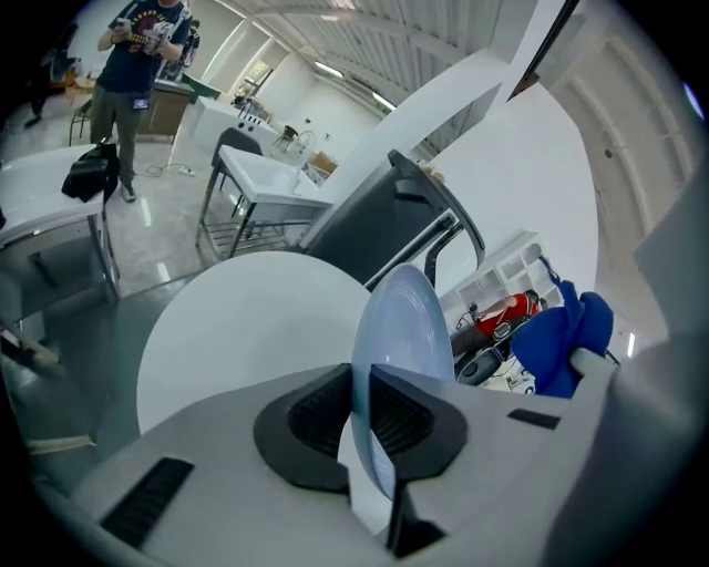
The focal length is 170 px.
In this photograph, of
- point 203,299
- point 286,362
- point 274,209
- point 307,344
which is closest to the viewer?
point 203,299

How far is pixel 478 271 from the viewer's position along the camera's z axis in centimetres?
161.0

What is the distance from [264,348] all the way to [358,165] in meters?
1.241

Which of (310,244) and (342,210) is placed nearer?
(342,210)

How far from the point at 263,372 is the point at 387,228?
27.08 inches

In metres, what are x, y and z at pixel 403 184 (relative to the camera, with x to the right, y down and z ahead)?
(0.200, -0.403, 0.612)

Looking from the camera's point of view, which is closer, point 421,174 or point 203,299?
point 203,299

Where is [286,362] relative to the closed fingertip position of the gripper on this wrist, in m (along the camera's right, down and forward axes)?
(-0.097, 0.051, 0.088)

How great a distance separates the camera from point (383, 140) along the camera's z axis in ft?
3.014

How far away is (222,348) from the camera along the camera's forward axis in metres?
0.151

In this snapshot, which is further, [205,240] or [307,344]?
[205,240]

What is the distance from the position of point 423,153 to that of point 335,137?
248.0 cm

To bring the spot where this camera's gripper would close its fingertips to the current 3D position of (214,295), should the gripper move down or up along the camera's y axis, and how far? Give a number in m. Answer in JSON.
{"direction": "up", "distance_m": 0.038}

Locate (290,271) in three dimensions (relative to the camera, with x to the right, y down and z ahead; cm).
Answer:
(-11.4, -1.9, 28.6)

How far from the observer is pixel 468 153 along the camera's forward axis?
1374mm

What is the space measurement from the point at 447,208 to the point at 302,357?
728 mm

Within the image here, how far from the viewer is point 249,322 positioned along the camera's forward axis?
19.0 cm

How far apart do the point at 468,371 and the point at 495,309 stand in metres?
0.606

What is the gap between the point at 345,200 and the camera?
1148 mm

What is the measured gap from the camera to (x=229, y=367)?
0.483 ft

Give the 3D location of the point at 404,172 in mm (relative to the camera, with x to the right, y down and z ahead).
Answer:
(210, -466, 614)

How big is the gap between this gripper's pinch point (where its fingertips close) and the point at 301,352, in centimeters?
14.7

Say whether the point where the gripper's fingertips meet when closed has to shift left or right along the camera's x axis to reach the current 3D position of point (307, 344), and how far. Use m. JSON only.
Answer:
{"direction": "left", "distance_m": 0.078}

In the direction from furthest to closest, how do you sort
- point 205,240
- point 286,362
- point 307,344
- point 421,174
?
point 205,240 > point 421,174 > point 307,344 > point 286,362

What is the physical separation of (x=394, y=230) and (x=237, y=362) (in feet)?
2.305

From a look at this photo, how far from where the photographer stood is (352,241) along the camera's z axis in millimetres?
784

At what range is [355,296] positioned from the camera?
15.33 inches
